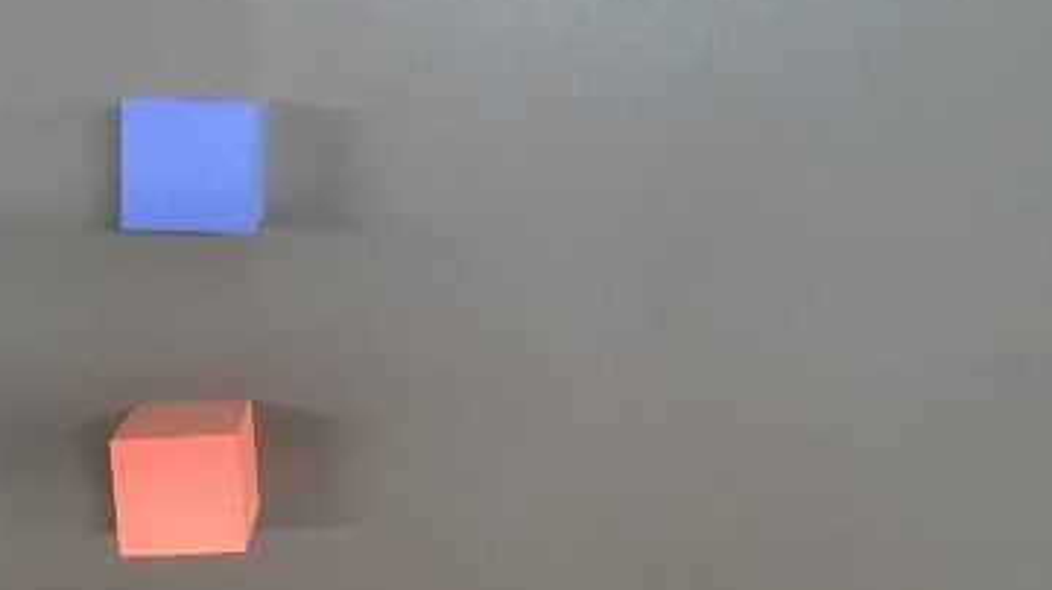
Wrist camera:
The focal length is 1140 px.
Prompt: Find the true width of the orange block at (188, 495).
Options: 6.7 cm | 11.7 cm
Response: 6.7 cm

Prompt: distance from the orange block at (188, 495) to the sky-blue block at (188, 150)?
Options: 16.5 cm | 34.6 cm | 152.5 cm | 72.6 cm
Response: 16.5 cm

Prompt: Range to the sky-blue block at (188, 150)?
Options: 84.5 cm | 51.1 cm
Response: 51.1 cm

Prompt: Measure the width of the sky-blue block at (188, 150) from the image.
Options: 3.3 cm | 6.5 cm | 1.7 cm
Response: 6.5 cm

